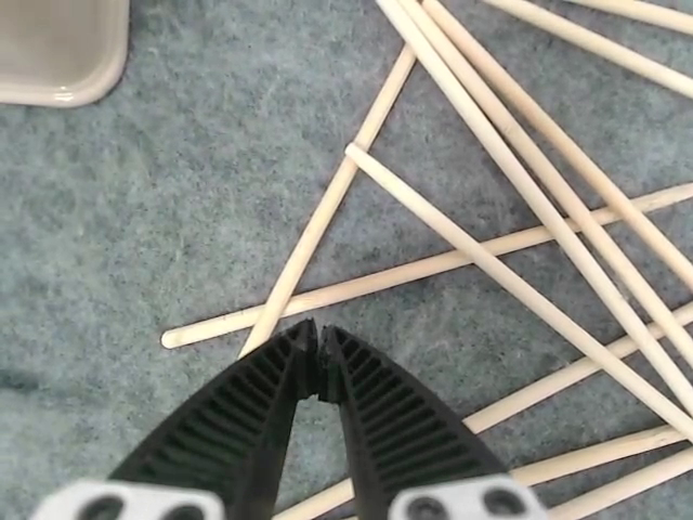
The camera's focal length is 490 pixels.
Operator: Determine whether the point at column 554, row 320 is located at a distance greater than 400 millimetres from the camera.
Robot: No
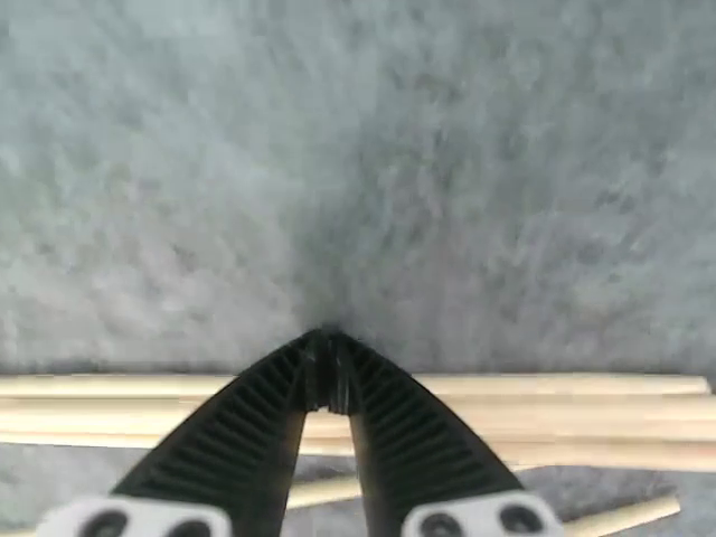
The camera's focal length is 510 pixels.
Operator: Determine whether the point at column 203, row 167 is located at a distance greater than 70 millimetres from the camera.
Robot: Yes
